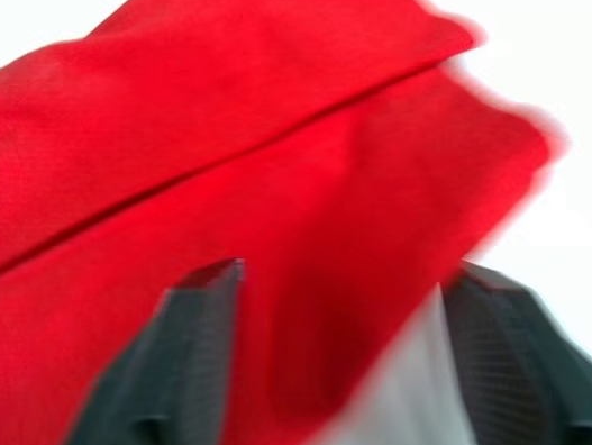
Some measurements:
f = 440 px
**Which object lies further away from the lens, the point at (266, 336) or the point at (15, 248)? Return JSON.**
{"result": "point at (15, 248)"}

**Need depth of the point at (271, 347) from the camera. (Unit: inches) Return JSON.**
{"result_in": 3.7}

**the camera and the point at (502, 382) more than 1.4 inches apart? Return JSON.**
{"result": true}

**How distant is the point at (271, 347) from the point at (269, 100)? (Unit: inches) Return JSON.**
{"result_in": 2.7}

